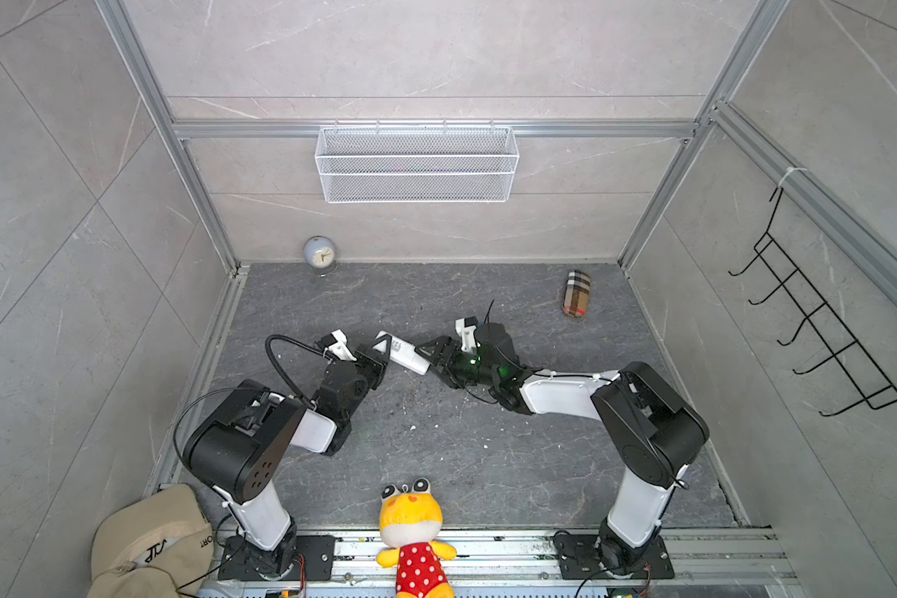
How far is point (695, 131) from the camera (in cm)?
93.2
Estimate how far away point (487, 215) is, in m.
1.131
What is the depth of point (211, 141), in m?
0.971
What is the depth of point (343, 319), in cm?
109.5
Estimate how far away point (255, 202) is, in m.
1.103
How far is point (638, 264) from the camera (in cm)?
123.7
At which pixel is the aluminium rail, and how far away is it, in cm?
(703, 558), 76.5 cm
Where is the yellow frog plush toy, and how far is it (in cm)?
(411, 516), 72.6 cm
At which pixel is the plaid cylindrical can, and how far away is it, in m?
(577, 286), 1.132 m
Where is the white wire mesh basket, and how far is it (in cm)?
(476, 167), 90.3 cm
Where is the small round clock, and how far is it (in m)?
(318, 250), 1.157 m
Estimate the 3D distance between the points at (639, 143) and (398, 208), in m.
0.611
